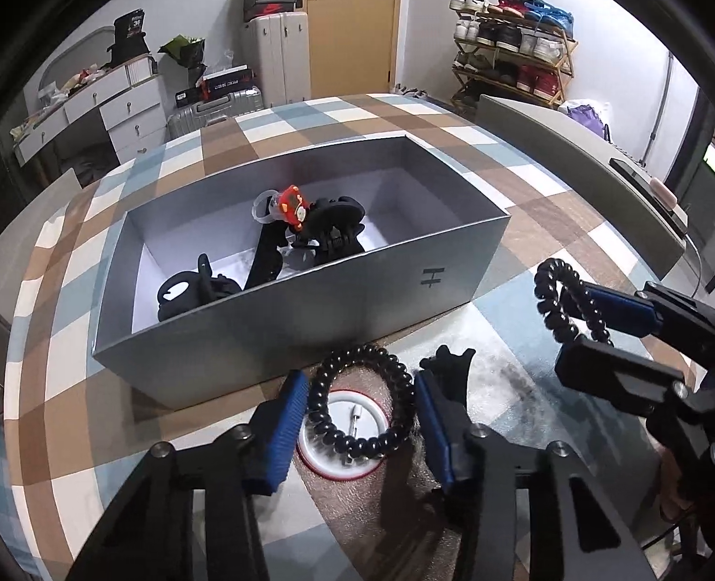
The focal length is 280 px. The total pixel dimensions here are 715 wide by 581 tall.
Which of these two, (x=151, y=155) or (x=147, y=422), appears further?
(x=151, y=155)

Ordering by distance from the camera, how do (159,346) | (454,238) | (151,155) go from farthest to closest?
(151,155), (454,238), (159,346)

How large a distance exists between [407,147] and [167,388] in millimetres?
186

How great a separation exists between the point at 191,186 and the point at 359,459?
15.9 centimetres

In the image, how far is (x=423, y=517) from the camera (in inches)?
3.54

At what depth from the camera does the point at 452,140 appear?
1.056ft

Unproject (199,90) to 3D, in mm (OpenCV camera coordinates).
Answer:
(-738, -956, 932)

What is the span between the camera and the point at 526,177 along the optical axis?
27.6cm

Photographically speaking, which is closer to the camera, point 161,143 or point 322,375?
point 322,375

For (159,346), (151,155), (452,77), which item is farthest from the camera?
(452,77)

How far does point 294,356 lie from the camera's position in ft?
0.398

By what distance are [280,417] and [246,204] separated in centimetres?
12.2

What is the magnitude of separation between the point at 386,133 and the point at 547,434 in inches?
13.86

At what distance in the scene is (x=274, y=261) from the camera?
0.147 meters

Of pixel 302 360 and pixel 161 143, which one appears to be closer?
pixel 302 360

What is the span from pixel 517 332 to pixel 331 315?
113mm

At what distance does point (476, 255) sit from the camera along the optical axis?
0.403 ft

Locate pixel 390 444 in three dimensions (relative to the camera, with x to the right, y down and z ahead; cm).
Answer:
(1.3, 6.3, 10.4)

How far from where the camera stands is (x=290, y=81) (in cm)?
121.3

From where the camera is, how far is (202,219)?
142 millimetres

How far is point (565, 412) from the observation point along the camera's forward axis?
116 mm

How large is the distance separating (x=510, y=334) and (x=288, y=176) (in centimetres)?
16.0

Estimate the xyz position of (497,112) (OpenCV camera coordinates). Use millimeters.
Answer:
(239, -313, 377)
